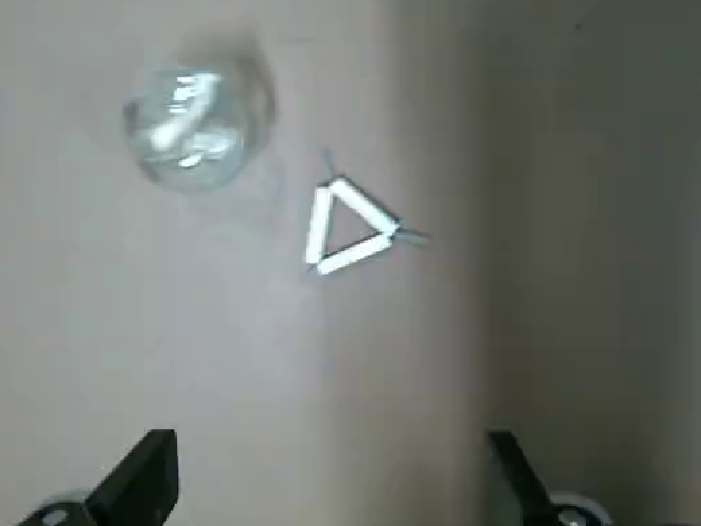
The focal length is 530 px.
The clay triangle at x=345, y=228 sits 38 cm from the camera.
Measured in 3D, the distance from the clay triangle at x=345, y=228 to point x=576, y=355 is 21 cm.
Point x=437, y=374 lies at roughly 42 cm from the camera.
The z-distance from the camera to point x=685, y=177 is 35 cm.
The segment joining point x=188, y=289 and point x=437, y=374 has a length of 21 cm.
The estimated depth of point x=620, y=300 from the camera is 39 cm.
